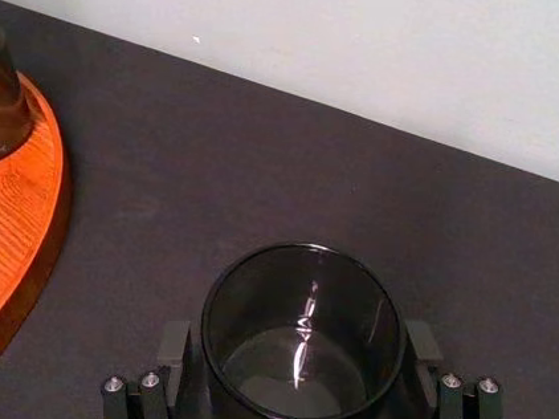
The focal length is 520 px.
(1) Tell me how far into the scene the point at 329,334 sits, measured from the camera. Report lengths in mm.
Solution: 208 millimetres.
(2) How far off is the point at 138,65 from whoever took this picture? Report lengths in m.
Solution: 0.385 metres.
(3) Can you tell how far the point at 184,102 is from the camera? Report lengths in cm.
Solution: 35.5 centimetres.
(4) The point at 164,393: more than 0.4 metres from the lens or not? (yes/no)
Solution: No.
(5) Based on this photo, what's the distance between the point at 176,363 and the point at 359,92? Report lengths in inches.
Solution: 9.6 inches.
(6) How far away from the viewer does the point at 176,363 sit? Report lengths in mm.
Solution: 163 millimetres.
